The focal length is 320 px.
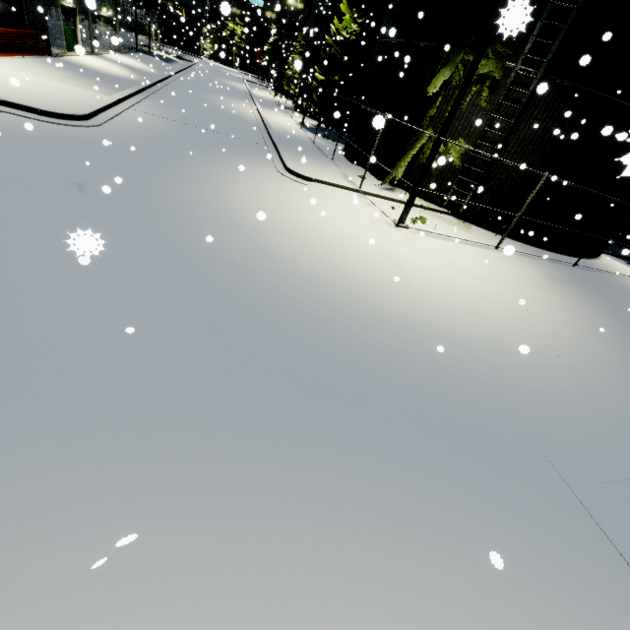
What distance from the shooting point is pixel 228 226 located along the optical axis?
800cm

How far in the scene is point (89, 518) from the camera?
2734 millimetres

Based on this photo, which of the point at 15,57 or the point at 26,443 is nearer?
the point at 26,443

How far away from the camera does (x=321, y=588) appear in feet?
9.23

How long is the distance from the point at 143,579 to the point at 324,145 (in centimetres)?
2428

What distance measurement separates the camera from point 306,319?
231 inches

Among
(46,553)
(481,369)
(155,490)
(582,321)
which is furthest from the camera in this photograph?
(582,321)

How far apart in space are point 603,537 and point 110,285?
783 centimetres

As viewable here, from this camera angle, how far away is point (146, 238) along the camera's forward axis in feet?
21.3

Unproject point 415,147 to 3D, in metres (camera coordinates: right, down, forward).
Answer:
(4.82, -8.03, 15.06)

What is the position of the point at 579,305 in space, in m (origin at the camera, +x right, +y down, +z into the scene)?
(9.25, -0.33, 11.02)

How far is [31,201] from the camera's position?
635cm

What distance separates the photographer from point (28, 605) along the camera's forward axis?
226 cm

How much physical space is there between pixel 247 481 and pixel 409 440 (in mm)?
2270

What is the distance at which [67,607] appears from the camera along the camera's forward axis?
2.30 m

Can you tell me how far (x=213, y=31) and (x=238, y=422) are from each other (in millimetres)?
97043

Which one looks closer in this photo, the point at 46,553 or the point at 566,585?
the point at 46,553

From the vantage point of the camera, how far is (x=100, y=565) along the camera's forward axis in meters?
2.53

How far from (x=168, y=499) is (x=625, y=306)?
665 inches

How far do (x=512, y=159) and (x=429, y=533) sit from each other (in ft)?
52.2

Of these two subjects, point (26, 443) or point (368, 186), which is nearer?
point (26, 443)

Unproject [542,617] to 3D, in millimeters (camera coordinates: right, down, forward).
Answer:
(2265, 3009, 3131)

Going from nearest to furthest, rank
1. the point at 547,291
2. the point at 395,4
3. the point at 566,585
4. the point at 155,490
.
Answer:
the point at 155,490
the point at 566,585
the point at 547,291
the point at 395,4
